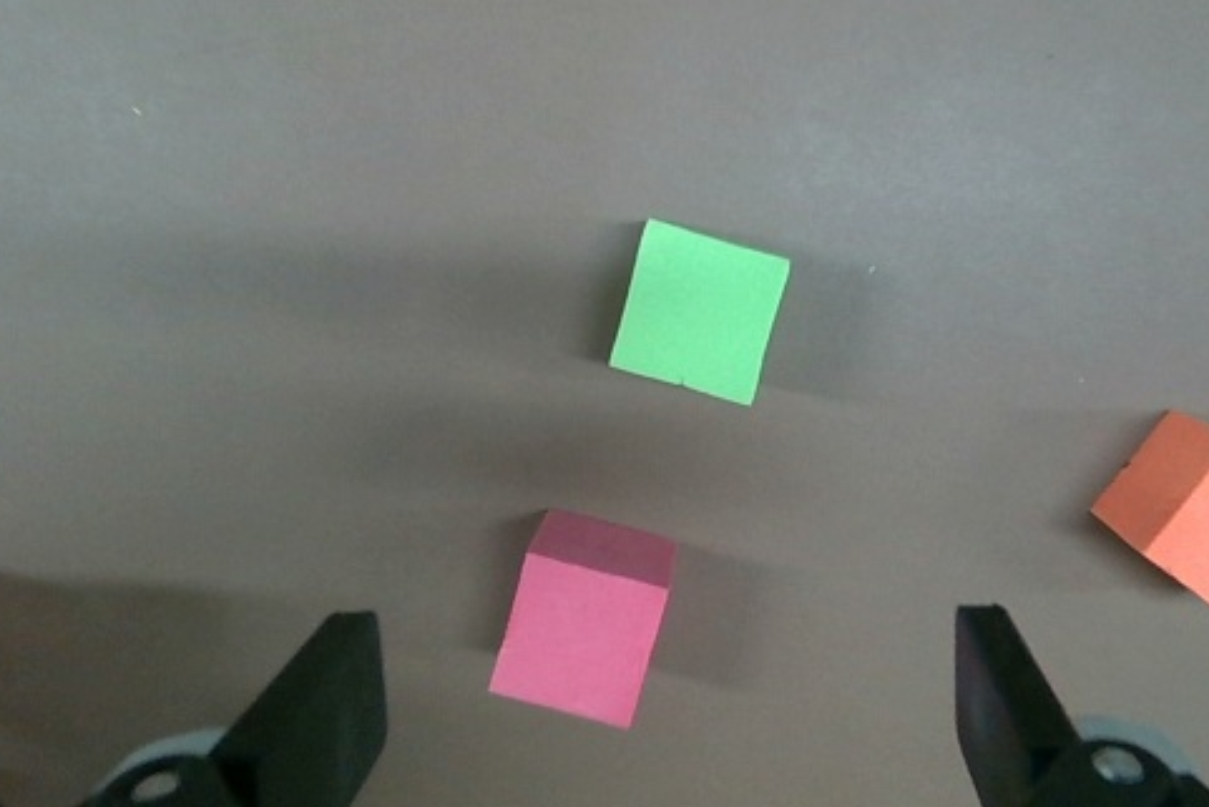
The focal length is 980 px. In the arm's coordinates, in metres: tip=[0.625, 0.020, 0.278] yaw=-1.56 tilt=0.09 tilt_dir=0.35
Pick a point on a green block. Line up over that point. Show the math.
Green block: at (705, 297)
Where the gripper would land: (724, 381)
Offset right in the picture: about -0.005 m
Offset up in the picture: about 0.041 m
Picture right, in the arm's axes = (cos(yaw), sin(yaw)) = (cos(-1.56), sin(-1.56)) = (0.011, -1.000)
Picture up, in the arm's axes = (-sin(yaw), cos(yaw)) = (1.000, 0.011)
Move = offset right * picture right + offset up * picture up = -0.005 * (0.011, -1.000) + 0.041 * (1.000, 0.011) = (0.041, 0.005) m
New position = tip + move = (0.625, 0.020) + (0.041, 0.005) = (0.666, 0.025) m
Distance to move = sqrt(0.041^2 + 0.005^2) = 0.041 m
Lined up already (within 0.02 m)? 0.041 >= 0.02, so no
